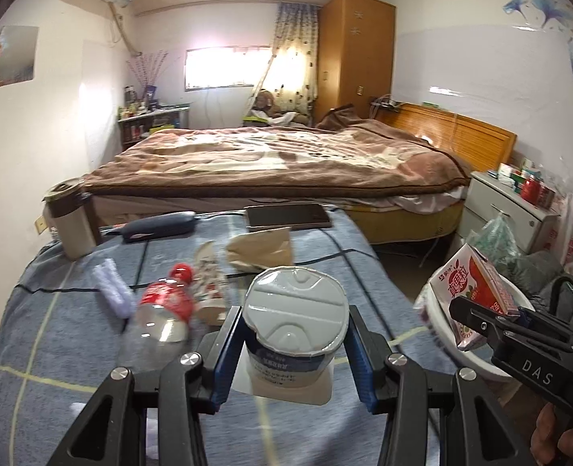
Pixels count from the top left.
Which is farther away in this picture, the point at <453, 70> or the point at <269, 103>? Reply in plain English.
Probably the point at <269, 103>.
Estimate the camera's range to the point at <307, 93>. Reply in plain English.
249 cm.
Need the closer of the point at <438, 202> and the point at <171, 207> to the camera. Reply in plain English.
The point at <171, 207>, it seems.
